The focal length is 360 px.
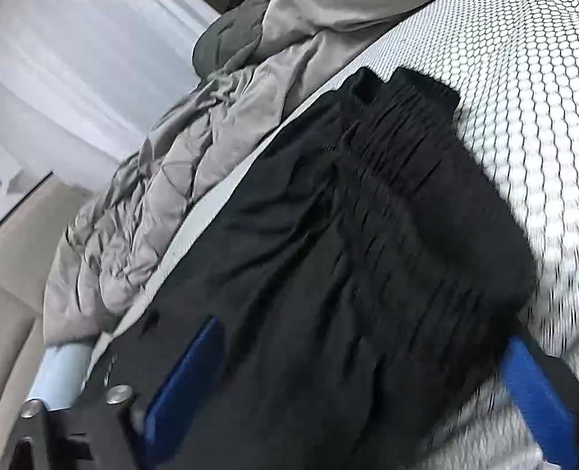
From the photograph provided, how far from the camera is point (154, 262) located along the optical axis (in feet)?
3.061

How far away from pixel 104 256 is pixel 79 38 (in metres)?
1.542

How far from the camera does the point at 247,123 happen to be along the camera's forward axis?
2.388 feet

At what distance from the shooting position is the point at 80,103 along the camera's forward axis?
1961mm

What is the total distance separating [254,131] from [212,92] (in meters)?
0.206

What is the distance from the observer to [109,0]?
60.25 inches

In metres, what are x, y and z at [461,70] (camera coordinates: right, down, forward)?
(0.153, -0.153, 0.273)

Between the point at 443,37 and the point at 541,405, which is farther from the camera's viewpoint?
the point at 443,37

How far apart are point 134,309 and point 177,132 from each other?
18.94 inches

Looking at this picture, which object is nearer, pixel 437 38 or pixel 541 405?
pixel 541 405

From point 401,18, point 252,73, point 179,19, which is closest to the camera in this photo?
point 401,18

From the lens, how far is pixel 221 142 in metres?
0.781

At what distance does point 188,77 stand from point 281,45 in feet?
5.165

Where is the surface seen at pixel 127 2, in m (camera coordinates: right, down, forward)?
(-1.018, -1.317, 1.586)

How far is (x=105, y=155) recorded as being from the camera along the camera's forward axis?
218.0cm

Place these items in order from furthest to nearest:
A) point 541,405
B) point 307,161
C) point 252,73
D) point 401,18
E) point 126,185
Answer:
point 126,185, point 252,73, point 401,18, point 307,161, point 541,405

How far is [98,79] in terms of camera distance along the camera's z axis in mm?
1905

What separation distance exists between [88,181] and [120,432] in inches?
103.30

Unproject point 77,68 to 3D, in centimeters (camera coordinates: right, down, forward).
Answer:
(-141.1, -101.8, 179.2)

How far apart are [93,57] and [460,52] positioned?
2.268 metres

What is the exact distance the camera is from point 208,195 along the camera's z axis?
0.849m

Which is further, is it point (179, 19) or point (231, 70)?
point (179, 19)

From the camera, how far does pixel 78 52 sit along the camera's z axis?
1.716 m
